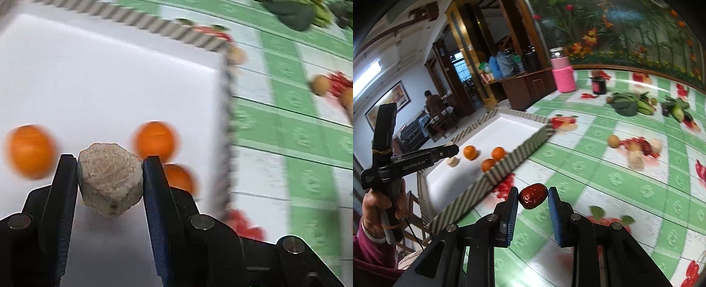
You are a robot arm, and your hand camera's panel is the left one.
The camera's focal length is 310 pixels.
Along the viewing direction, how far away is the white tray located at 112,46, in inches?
Close to 11 in.
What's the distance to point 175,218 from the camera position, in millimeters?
Close to 89 mm.
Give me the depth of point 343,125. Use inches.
Depth: 13 in.
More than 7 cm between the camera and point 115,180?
yep
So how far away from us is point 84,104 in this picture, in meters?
About 0.23 m.
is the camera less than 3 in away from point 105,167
nope
